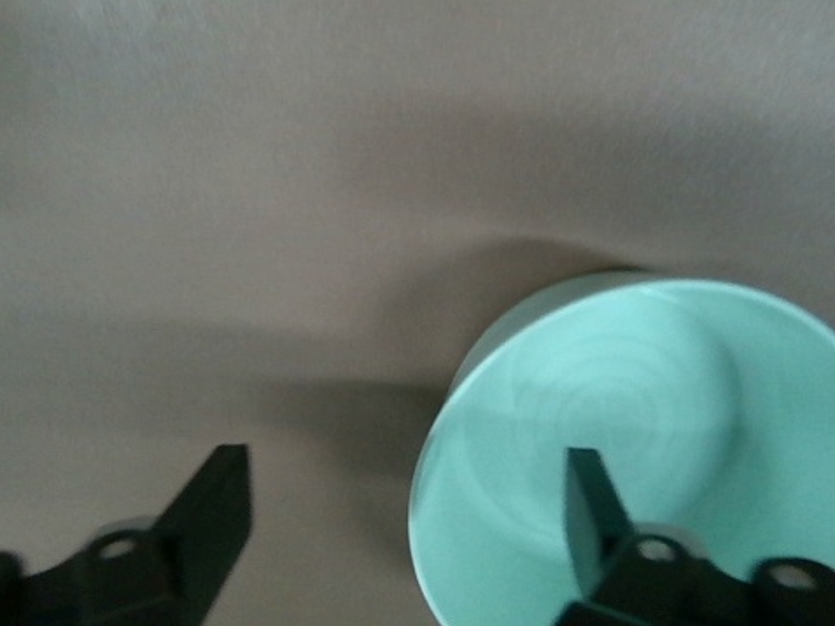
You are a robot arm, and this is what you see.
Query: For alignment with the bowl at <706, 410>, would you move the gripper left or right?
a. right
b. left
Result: a. right
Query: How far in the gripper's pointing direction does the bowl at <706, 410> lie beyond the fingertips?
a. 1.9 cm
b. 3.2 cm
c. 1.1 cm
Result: b. 3.2 cm
